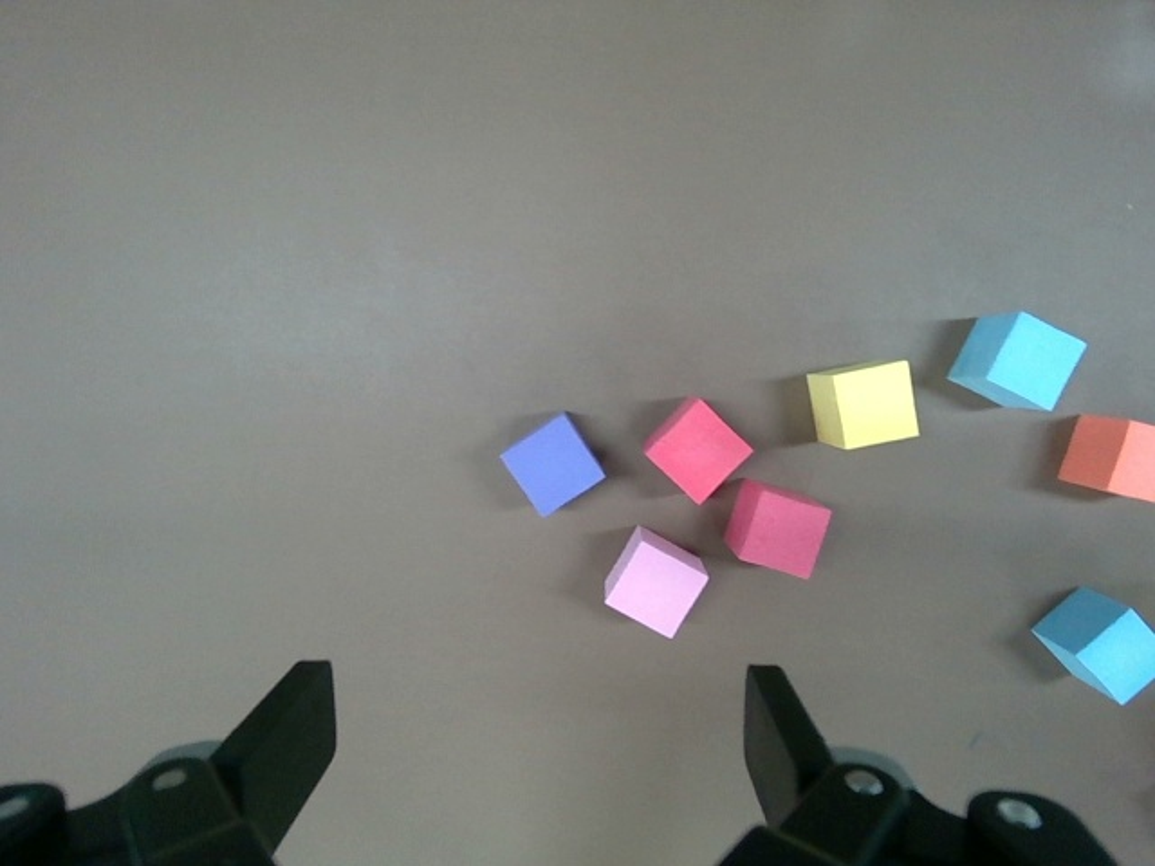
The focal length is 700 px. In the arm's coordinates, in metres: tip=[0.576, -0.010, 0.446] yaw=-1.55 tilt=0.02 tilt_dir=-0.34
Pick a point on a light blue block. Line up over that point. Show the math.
Light blue block: pixel (551, 464)
Spot straight below the gripper: (567, 487)
Offset right in the picture ~ -0.013 m
Offset up in the picture ~ 0.018 m
Picture right, in the arm's axes = (cos(yaw), sin(yaw)) = (cos(-1.55), sin(-1.55)) = (0.021, -1.000)
Picture up, in the arm's axes = (-sin(yaw), cos(yaw)) = (1.000, 0.021)
Move = offset right * picture right + offset up * picture up = -0.013 * (0.021, -1.000) + 0.018 * (1.000, 0.021) = (0.018, 0.013) m
Target = tip + move = (0.576, -0.010) + (0.018, 0.013) = (0.594, 0.003) m
Length of the move = sqrt(0.018**2 + 0.013**2) = 0.022 m
Lined up before moving (within 0.02 m)? 0.022 >= 0.02, so no
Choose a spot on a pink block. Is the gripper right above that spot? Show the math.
Pink block: pixel (656, 581)
Spot straight below the gripper: (567, 487)
Offset right in the picture ~ 0.069 m
Offset up in the picture ~ -0.079 m
Picture right, in the arm's axes = (cos(yaw), sin(yaw)) = (cos(-1.55), sin(-1.55)) = (0.021, -1.000)
Picture up, in the arm's axes = (-sin(yaw), cos(yaw)) = (1.000, 0.021)
Move = offset right * picture right + offset up * picture up = 0.069 * (0.021, -1.000) + (-0.079) * (1.000, 0.021) = (-0.078, -0.071) m
Target = tip + move = (0.576, -0.010) + (-0.078, -0.071) = (0.498, -0.081) m
Length of the move = sqrt((-0.078)**2 + (-0.071)**2) = 0.105 m
Lined up (within 0.02 m)? 0.105 >= 0.02, so no
